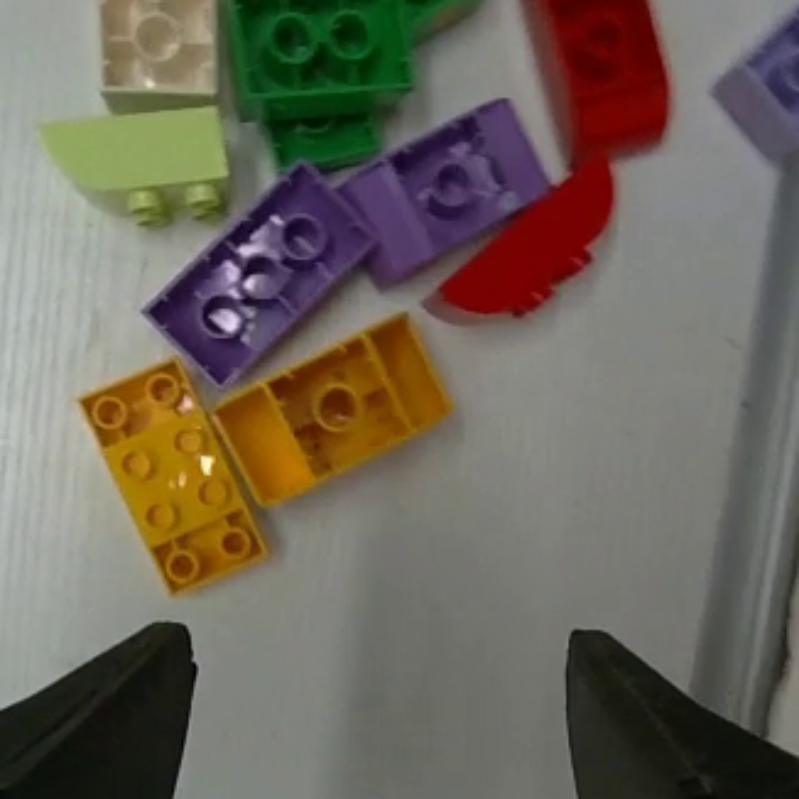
forward reach from the jaw tips to the yellow-green lego seen at column 145, row 165: 159 millimeters
the yellow-green lego seen at column 145, row 165 lateral position vs fingertips: left 66 millimeters
end effector to the dark green lego seen at column 332, row 143 axial: 185 millimeters
left or right from the gripper to the green brick seen at column 319, row 42: left
the dark green lego seen at column 332, row 143 left/right from fingers: left 18 millimeters
viewer distance to the green brick seen at column 319, row 42: 261 millimeters
